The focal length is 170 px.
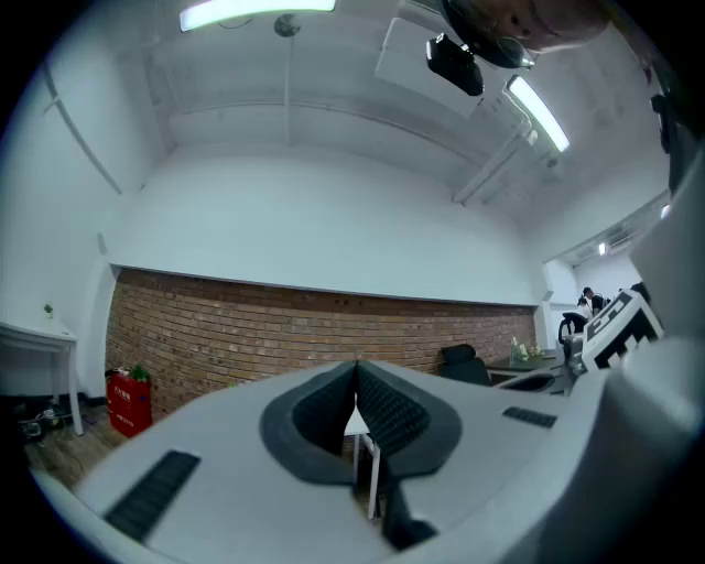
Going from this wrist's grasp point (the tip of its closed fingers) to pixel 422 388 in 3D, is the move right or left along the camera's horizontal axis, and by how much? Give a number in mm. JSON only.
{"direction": "right", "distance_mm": 25}

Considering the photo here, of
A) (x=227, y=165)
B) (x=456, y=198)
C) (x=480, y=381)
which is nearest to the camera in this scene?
(x=480, y=381)

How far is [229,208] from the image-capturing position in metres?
1.107

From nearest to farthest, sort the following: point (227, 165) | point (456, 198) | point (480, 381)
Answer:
1. point (480, 381)
2. point (227, 165)
3. point (456, 198)

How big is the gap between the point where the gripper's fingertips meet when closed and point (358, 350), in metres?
1.145

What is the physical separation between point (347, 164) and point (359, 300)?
4.744ft

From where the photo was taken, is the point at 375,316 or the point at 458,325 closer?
the point at 375,316

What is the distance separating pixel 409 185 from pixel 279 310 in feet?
6.116

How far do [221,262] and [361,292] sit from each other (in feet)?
3.317

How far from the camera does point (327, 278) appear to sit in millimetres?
1133

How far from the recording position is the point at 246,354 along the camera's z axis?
0.963m

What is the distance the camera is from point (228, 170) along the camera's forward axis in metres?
1.222

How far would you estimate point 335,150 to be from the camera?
163.6cm

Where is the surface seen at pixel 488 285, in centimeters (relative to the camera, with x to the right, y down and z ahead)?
(150.3, 5.5, 155.8)

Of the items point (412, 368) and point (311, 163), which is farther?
point (311, 163)

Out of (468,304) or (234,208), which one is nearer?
(234,208)

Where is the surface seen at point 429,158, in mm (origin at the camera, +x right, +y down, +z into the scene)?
(927, -1516, 1670)

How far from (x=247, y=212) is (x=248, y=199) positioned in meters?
0.137

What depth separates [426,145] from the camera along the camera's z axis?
1.532m

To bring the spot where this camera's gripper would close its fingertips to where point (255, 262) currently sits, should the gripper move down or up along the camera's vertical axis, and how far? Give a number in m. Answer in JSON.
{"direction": "up", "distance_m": 0.178}

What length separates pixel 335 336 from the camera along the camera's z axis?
1154 millimetres

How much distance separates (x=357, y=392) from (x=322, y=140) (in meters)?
2.201

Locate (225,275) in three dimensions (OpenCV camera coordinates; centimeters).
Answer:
(-86.4, -3.4, 95.7)

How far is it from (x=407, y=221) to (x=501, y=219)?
2201 millimetres

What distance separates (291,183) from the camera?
52.27 inches

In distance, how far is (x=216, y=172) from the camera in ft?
3.876

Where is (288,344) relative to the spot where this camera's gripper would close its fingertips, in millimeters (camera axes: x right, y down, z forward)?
(-458, 383, 948)
